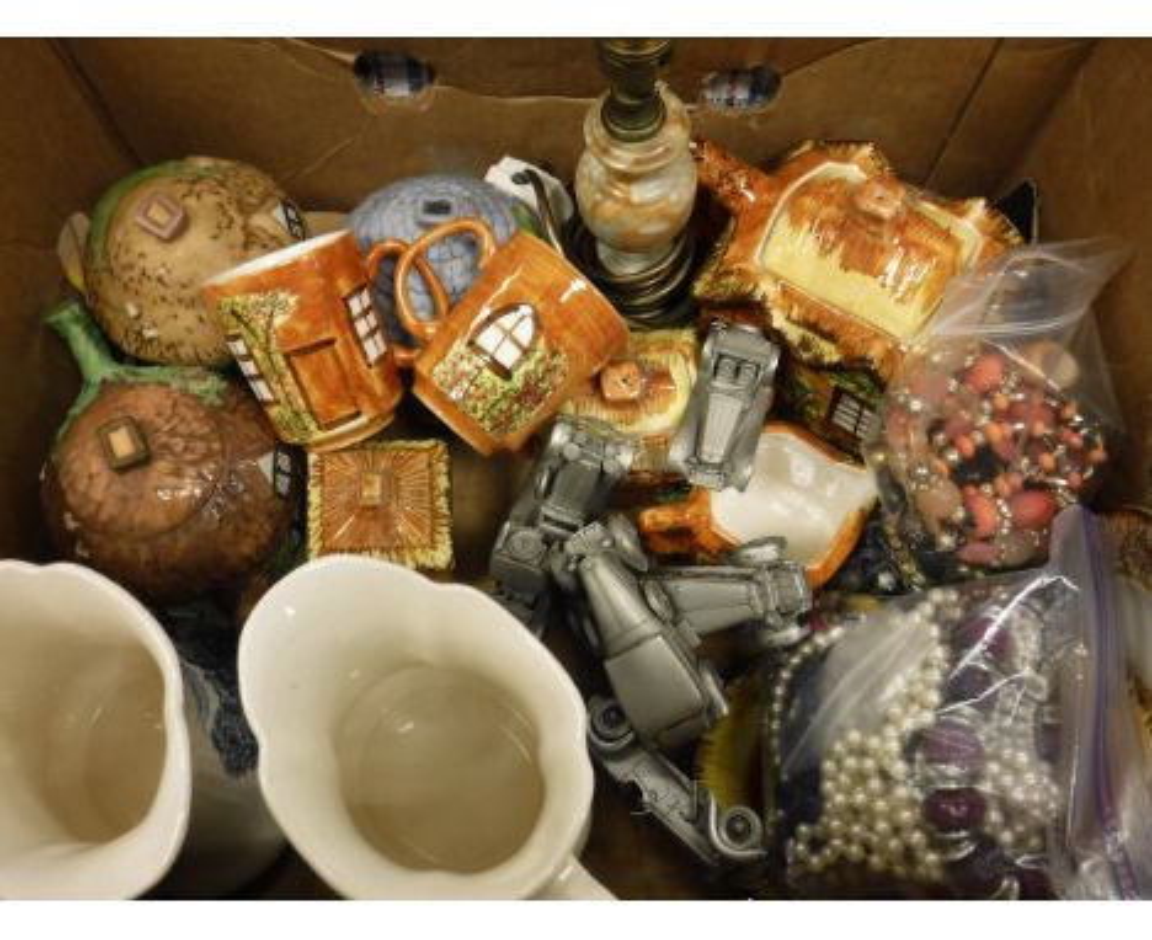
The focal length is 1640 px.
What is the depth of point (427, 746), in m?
0.691
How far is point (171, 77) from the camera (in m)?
0.770
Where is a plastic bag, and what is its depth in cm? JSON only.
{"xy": [998, 414], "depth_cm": 69.7}
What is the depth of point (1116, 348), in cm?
71.4
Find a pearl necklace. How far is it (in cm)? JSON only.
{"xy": [939, 759], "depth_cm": 63.6}
